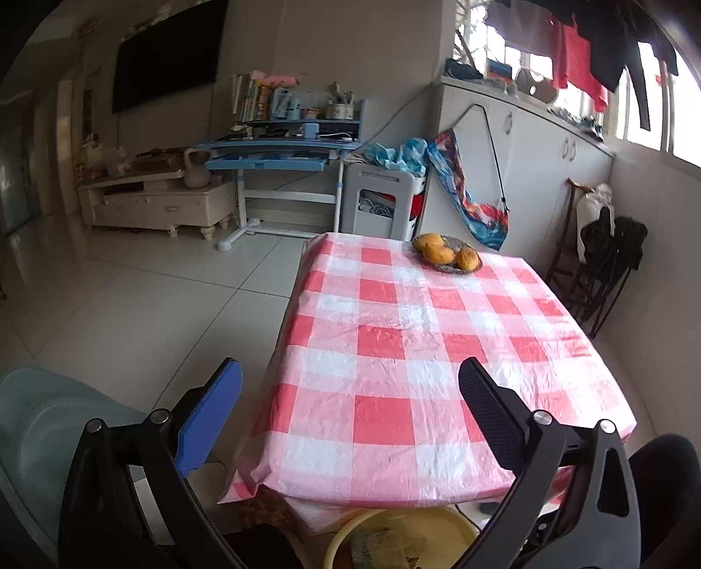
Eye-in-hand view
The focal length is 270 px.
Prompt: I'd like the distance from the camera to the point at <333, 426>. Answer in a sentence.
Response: It's 21.9 cm away.

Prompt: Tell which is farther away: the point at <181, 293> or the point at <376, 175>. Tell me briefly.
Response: Probably the point at <376, 175>.

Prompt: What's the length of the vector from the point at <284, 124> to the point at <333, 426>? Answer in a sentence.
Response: I'd say 157.4 cm.

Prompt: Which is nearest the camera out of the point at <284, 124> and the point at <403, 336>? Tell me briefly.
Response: Looks like the point at <403, 336>.

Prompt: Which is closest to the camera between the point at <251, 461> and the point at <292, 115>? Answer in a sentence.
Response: The point at <251, 461> is in front.

